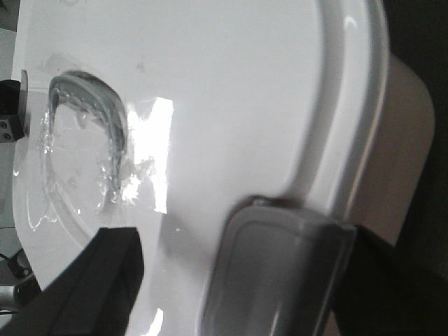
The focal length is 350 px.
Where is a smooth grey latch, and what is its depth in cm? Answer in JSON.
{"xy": [282, 259], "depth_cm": 8.8}
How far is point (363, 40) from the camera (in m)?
0.082
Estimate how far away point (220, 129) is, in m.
0.109
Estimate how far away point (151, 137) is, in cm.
14.0
